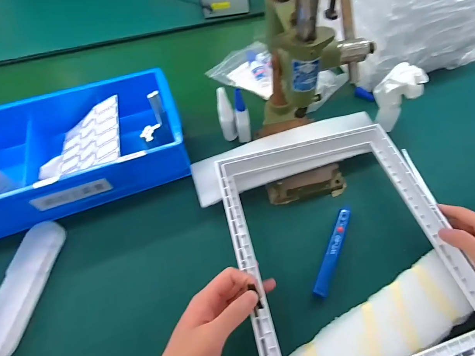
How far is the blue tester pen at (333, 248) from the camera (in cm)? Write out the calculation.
Edges: (345, 208), (318, 298)
Actual size across the line of sight ≈ 13.5 cm
Size in the image = sqrt((345 - 318)^2 + (298 - 208)^2) = 94 px
Focal length ≈ 300 px
Depth = focal length * actual size / size in the image = 300 * 13.5 / 94 = 43.1 cm
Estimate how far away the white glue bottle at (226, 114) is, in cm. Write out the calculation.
Edges: (221, 87), (230, 141)
Actual size across the line of sight ≈ 9.7 cm
Size in the image = sqrt((230 - 221)^2 + (141 - 87)^2) = 55 px
Depth = focal length * actual size / size in the image = 300 * 9.7 / 55 = 52.9 cm
